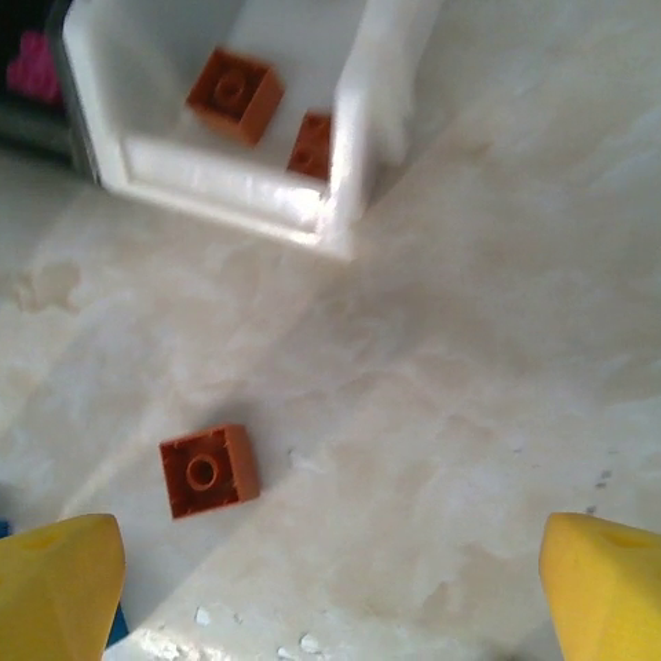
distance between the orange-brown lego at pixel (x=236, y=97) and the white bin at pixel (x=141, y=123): 0.043 metres.
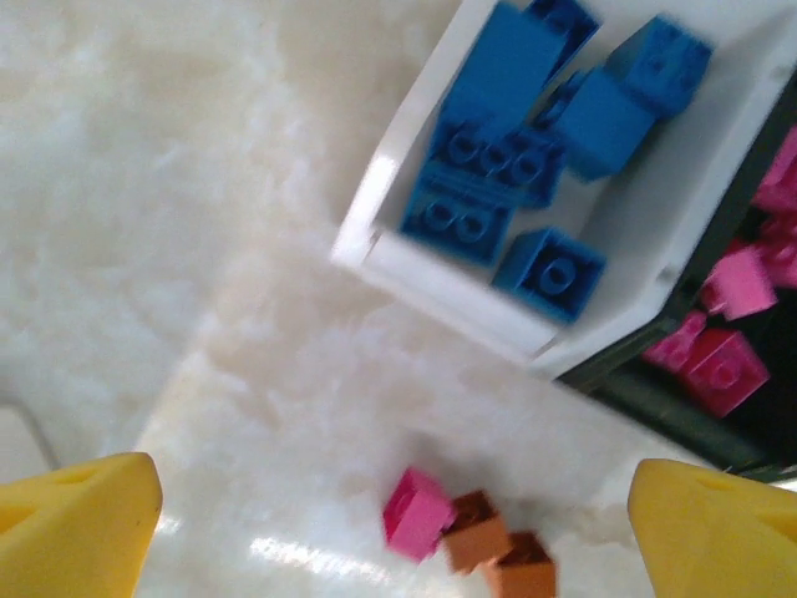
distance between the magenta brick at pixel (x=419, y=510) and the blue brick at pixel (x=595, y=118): 0.199 metres.
